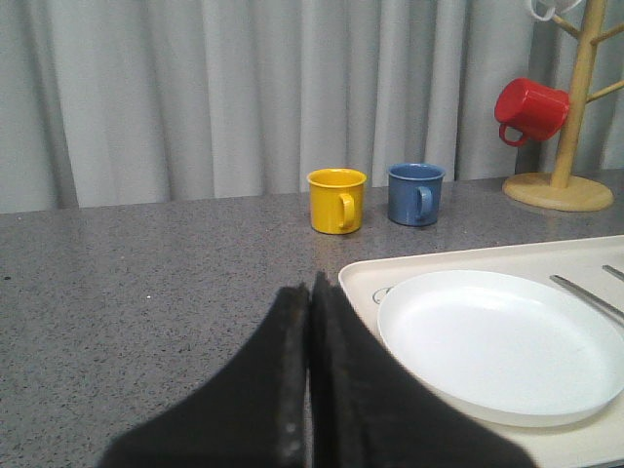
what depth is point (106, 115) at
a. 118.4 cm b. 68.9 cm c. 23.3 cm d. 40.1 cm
b. 68.9 cm
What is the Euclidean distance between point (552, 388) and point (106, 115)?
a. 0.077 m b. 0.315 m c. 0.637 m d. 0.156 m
c. 0.637 m
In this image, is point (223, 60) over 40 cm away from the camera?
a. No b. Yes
b. Yes
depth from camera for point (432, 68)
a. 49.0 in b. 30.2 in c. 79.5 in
b. 30.2 in
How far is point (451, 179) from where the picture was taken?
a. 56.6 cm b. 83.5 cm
b. 83.5 cm
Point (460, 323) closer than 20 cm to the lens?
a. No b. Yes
a. No
